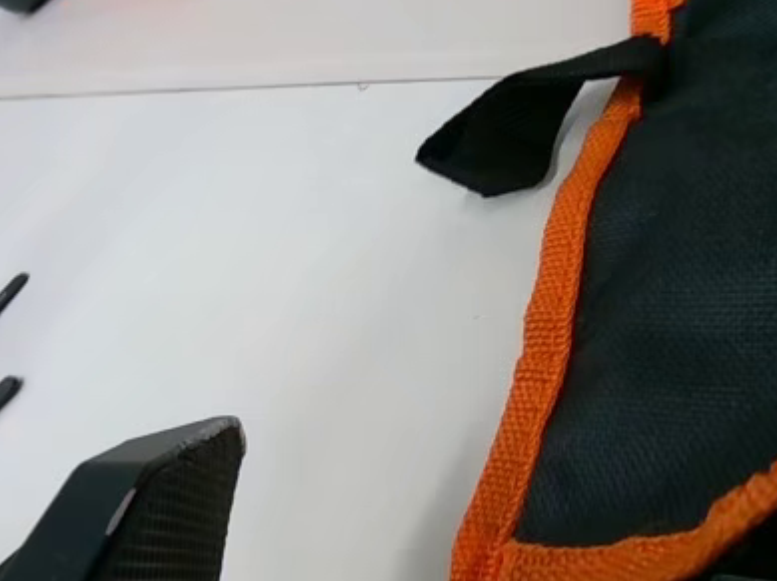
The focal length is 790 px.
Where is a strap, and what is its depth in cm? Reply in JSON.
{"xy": [526, 110], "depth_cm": 17.2}
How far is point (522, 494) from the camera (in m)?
0.117
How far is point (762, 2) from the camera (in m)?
0.146
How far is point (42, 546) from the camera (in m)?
0.065
